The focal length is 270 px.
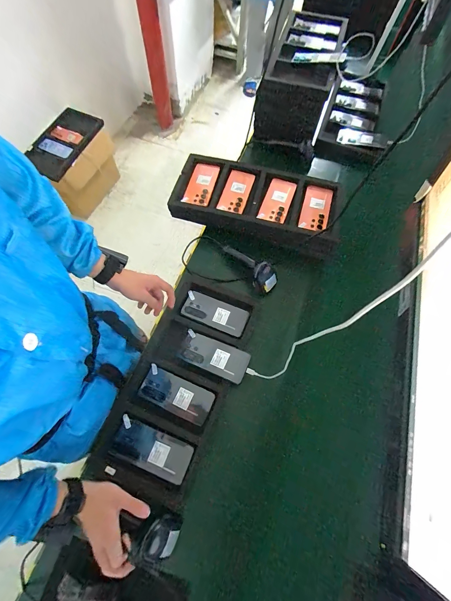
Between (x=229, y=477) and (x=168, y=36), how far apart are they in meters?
2.259

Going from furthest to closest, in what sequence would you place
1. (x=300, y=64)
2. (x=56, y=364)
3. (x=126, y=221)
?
1. (x=126, y=221)
2. (x=300, y=64)
3. (x=56, y=364)

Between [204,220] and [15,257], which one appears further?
[204,220]

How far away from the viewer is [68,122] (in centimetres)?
144.5

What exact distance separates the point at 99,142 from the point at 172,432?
1.552m

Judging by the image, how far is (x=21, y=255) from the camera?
30.9cm

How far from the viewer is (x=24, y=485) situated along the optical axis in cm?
39.8

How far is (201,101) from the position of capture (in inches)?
86.14

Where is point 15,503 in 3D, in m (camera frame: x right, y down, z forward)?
(-0.287, 0.277, 0.371)

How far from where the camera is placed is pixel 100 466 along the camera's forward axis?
0.553 meters

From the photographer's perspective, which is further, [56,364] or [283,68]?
[283,68]

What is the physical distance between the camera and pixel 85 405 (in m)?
0.486

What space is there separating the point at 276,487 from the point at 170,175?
179.9cm

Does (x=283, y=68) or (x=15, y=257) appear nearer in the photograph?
(x=15, y=257)

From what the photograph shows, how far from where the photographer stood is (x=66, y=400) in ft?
1.270

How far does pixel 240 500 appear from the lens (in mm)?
540

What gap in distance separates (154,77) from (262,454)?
7.442 ft

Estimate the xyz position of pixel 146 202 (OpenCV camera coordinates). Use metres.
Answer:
(-0.481, -0.594, 1.656)

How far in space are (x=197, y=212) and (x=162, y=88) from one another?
1.661 m

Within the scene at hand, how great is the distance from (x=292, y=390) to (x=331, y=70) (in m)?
1.072

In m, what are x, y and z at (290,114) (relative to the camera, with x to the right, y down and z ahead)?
(0.222, -0.641, 0.936)

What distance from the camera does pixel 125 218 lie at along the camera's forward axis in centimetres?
162.8

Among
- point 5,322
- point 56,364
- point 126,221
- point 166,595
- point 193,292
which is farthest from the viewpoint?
point 126,221
